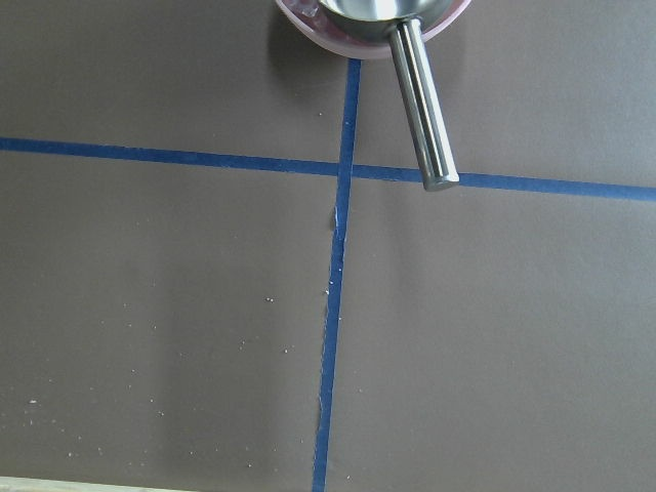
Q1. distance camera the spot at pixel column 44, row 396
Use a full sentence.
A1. The depth of the spot at pixel column 44, row 396 is 37.4 centimeters.

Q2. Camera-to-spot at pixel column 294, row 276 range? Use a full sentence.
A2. The camera is separated from the spot at pixel column 294, row 276 by 36.7 centimeters.

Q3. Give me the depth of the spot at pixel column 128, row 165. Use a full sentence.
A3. Looking through the camera, the spot at pixel column 128, row 165 is about 36.9 centimeters away.

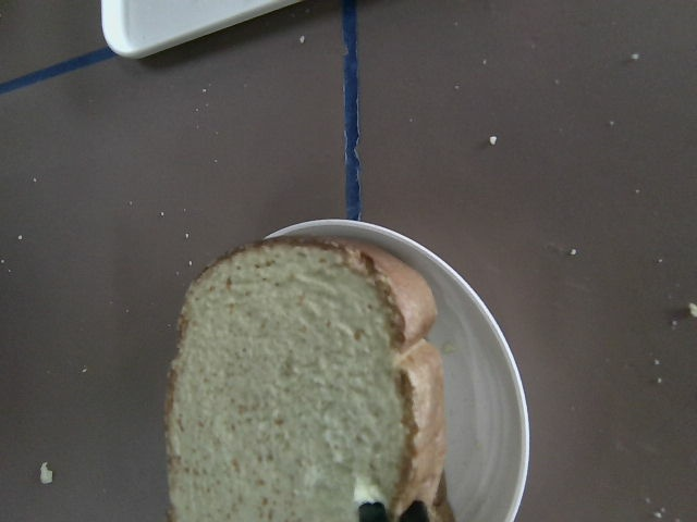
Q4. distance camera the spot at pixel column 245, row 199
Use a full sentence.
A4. The depth of the spot at pixel column 245, row 199 is 32.5 centimeters.

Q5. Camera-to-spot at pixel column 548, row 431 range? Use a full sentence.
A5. The camera is separated from the spot at pixel column 548, row 431 by 24.1 centimeters.

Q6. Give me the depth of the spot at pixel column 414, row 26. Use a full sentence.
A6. Looking through the camera, the spot at pixel column 414, row 26 is about 27.3 centimeters away.

